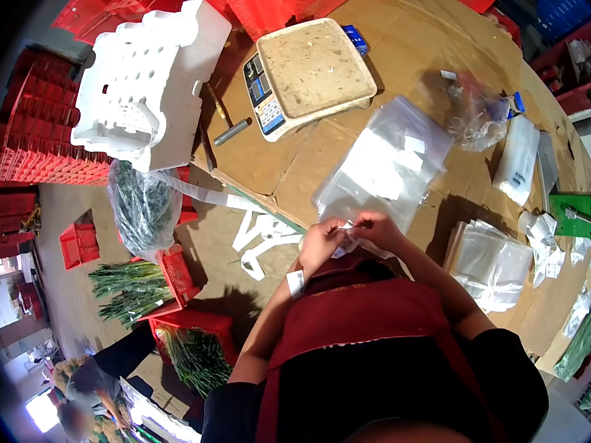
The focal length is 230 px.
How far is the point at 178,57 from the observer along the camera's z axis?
0.34 meters

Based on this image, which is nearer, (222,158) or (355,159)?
(355,159)

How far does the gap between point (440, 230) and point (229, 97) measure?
0.68 meters

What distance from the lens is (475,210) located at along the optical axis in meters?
0.48

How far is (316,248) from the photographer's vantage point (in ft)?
1.34

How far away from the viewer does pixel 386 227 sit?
0.40 metres

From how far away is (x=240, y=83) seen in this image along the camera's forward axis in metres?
0.54

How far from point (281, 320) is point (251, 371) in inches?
3.88

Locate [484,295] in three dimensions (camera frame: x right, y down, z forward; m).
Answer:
(0.506, 0.204, 0.431)

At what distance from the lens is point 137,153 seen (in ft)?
1.52

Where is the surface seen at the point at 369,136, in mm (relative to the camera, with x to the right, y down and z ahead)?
(161, -189, 459)

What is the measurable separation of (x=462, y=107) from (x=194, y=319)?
185.4 cm

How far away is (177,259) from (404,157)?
59.54 inches

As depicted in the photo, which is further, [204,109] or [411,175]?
[204,109]

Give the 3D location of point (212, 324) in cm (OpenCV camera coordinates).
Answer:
(-59.0, 70.6, 137.9)

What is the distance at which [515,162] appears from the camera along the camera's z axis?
0.41 m

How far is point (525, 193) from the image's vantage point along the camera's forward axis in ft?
1.32

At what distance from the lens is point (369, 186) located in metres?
0.49

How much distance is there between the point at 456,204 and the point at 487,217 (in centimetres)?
13.0

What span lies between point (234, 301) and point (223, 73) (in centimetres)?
141.1
